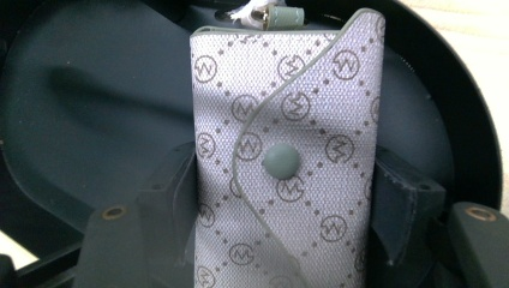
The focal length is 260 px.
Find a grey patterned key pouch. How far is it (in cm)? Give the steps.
Position in the image: (287, 84)
Edge pixels: (196, 148), (373, 148)
Apparent size = 373 - 196 = 177 px
Physical size ≈ 5.3 cm
Depth = focal length * physical size / apparent size = 260 * 5.3 / 177 = 7.8 cm
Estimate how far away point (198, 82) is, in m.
0.08
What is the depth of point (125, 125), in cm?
15.1
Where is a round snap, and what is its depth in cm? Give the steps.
Position in the image: (281, 159)
Edge pixels: (274, 176), (289, 145)
Apparent size = sqrt((289 - 274)^2 + (176 - 145)^2) = 34 px
Physical size ≈ 1.0 cm
Depth = focal length * physical size / apparent size = 260 * 1.0 / 34 = 7.6 cm
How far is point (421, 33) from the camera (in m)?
0.08
